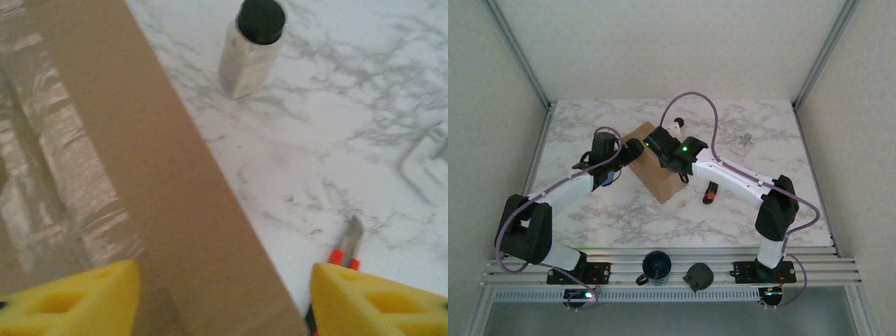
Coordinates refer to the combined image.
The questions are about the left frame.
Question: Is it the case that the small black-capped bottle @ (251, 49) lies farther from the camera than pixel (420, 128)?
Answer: No.

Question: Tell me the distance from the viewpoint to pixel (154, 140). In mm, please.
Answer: About 130 millimetres.

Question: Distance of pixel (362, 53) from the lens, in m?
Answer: About 0.383 metres.

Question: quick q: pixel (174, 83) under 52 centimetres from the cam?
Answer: Yes.

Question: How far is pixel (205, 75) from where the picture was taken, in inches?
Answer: About 13.1 inches.

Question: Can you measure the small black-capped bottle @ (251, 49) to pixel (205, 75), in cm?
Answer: About 9.7 centimetres.

